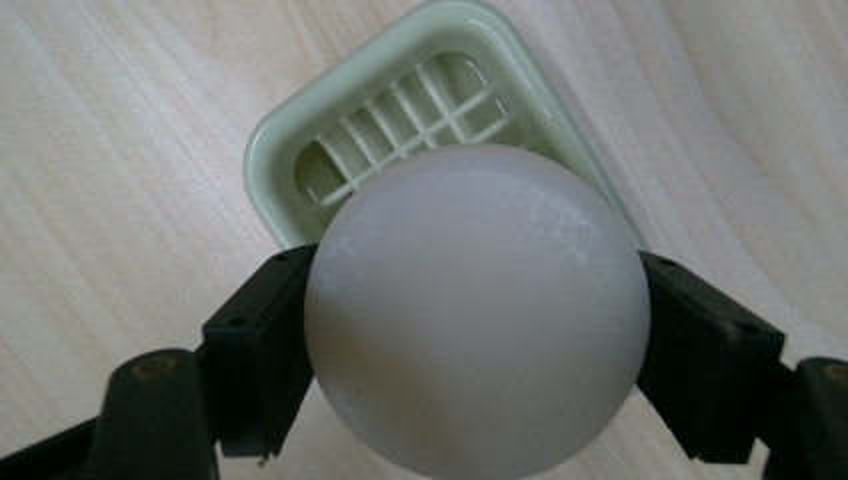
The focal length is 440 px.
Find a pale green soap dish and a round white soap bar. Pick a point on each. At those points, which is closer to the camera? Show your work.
Pale green soap dish: pixel (443, 85), depth ≈ 13.0 cm
Round white soap bar: pixel (479, 315), depth ≈ 7.5 cm
Comparison: 7.5 < 13.0
Answer: round white soap bar
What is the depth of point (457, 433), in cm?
7.9
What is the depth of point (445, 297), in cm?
7.5
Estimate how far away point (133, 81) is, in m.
0.15
